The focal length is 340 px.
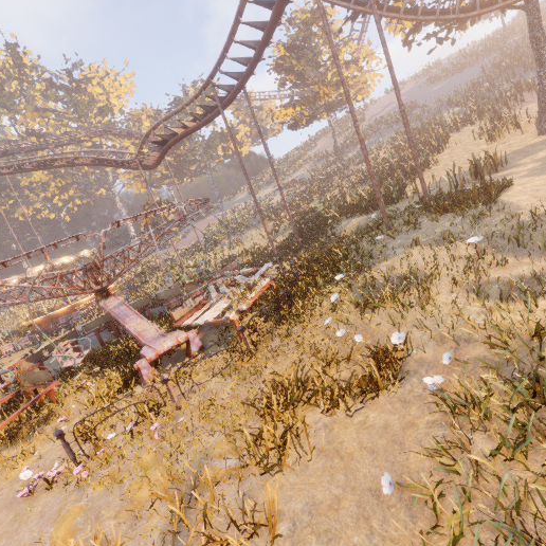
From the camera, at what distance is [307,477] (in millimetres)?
4036

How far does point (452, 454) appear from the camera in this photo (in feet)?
11.6

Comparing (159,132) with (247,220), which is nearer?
(247,220)

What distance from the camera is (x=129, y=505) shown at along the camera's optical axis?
15.0 feet

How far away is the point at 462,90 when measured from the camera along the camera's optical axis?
39.8 m

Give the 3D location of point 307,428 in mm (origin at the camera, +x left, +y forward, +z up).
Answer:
(-485, 4892, -2241)

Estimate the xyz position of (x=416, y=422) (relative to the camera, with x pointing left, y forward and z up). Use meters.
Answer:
(-1.78, 4.31, -1.88)

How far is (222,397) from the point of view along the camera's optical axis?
6.46 metres

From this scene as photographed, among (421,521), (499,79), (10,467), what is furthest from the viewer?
(499,79)

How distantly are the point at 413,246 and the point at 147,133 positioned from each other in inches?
670

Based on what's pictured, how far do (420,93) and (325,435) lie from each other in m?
60.0

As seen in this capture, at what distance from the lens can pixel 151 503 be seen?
14.4ft

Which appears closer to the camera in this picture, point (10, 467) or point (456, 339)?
point (456, 339)

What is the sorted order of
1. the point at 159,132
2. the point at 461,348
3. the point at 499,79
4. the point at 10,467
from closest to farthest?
the point at 461,348, the point at 10,467, the point at 499,79, the point at 159,132

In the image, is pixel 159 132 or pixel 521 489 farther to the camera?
pixel 159 132

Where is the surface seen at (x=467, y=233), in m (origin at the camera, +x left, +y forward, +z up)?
(-5.20, 9.40, 1.06)

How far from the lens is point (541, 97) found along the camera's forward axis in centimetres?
1786

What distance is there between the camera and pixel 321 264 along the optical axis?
1165 cm

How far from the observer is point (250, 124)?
6254 centimetres

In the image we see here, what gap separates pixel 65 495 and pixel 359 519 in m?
4.74

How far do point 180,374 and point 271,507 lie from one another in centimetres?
520

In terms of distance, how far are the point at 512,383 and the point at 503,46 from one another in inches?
2315

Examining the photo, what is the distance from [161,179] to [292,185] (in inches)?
1179
